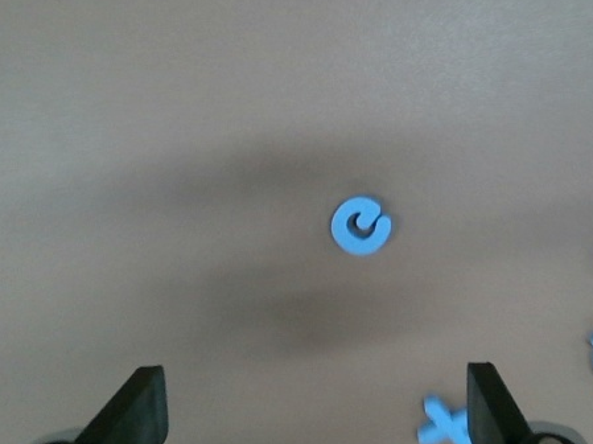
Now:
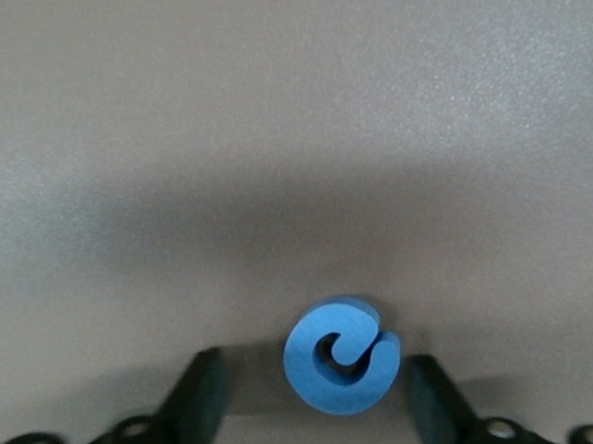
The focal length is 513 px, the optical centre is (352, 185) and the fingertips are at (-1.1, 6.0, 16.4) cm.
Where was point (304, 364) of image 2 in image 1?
[342, 229]
